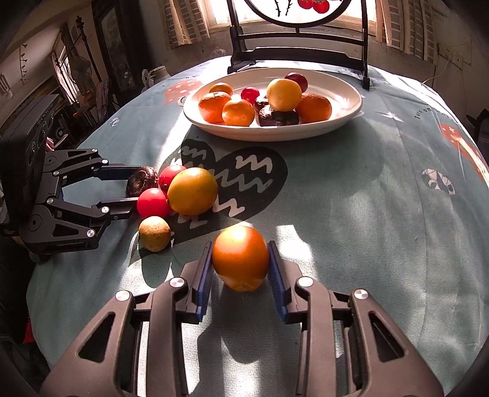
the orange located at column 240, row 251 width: 0.033 meters.
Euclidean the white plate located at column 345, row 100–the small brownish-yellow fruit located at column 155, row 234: 0.292 meters.
